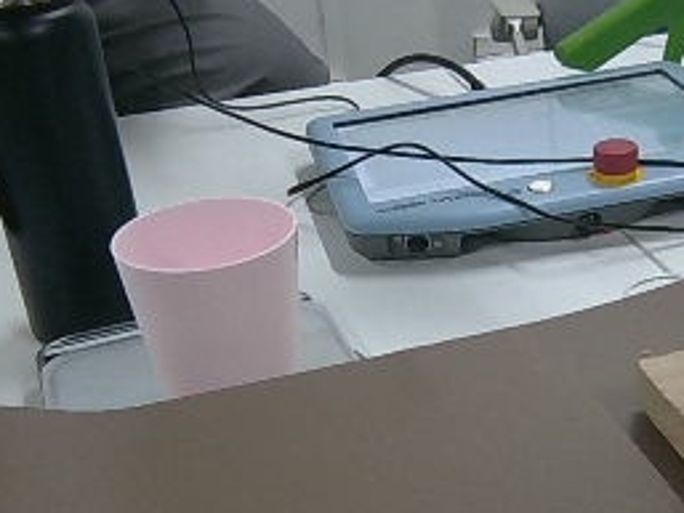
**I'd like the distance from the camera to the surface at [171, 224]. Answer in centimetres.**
55.1 centimeters

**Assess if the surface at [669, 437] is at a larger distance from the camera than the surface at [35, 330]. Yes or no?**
No

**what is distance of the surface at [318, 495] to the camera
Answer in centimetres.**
37.5 centimeters

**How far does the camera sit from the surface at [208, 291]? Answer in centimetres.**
49.8 centimeters

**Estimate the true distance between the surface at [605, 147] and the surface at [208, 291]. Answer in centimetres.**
35.7 centimeters

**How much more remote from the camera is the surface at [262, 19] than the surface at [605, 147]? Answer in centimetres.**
47.2 centimeters

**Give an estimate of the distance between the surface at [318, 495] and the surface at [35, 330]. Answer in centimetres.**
38.5 centimeters

